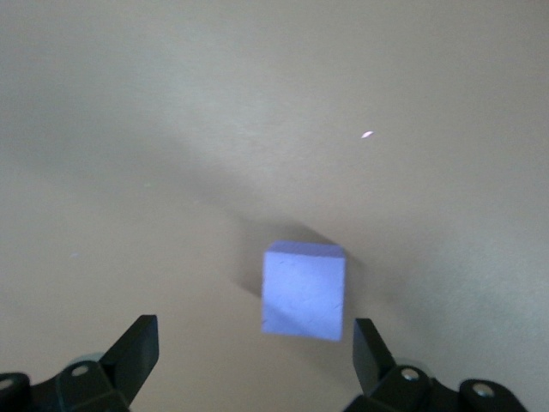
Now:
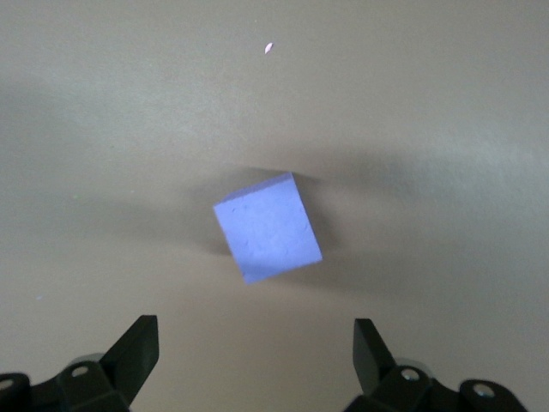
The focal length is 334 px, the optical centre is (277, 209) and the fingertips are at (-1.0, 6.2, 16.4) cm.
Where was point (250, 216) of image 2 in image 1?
[293, 274]
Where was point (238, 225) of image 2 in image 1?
[280, 277]
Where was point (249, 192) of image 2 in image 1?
[301, 253]
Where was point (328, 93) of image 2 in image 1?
[402, 193]
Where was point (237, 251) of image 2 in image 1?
[268, 298]
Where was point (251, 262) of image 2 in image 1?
[276, 314]
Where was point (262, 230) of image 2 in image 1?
[298, 291]
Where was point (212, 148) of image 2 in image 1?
[281, 195]
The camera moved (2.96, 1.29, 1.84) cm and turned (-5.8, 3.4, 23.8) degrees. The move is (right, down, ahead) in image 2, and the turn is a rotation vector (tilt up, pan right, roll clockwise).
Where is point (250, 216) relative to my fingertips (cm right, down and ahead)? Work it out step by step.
Match in image 1: (293, 274)
Lens distortion: small
Without the rotation = (293, 274) rotated by (5.8, -3.4, -23.8) degrees = (291, 233)
Disparity in x = 291 - 250 = 41 px
Pixels from centre = 291 - 277 = 14 px
Depth = (focal length · move right - pixels from centre · move ahead) / disparity = (334 · 2.96 - 14 · 1.84) / 41 = (988.64 - 25.76) / 41 = 962.88 / 41 = 23.5 cm
Right of the camera = (x - centre x) · depth / focal length = (250 - 277) · 23.5 / 334 = -1.9 cm
Down from the camera = (y - centre y) · depth / focal length = (216 - 209) · 23.5 / 334 = 0.5 cm
Offset = (right, down, depth) - fingertips = (-1.9, 0.5, 23.5) - (-1.0, 6.2, 16.4) = (-0.9, -5.7, 7.1) cm
Between the fingers? no
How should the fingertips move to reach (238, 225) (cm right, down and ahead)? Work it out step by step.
Match in image 1: (280, 277)
Lens distortion: small
Without the rotation = (280, 277) rotated by (5.8, -3.4, -23.8) degrees = (281, 240)
Disparity in x = 281 - 238 = 43 px
Pixels from centre = 281 - 277 = 4 px
Depth = (focal length · move right - pixels from centre · move ahead) / disparity = (334 · 2.96 - 4 · 1.84) / 43 = (988.64 - 7.36) / 43 = 981.28 / 43 = 22.8 cm
Right of the camera = (x - centre x) · depth / focal length = (238 - 277) · 22.8 / 334 = -2.7 cm
Down from the camera = (y - centre y) · depth / focal length = (225 - 209) · 22.8 / 334 = 1.1 cm
Offset = (right, down, depth) - fingertips = (-2.7, 1.1, 22.8) - (-1.0, 6.2, 16.4) = (-1.7, -5.1, 6.4) cm
Between the fingers? no
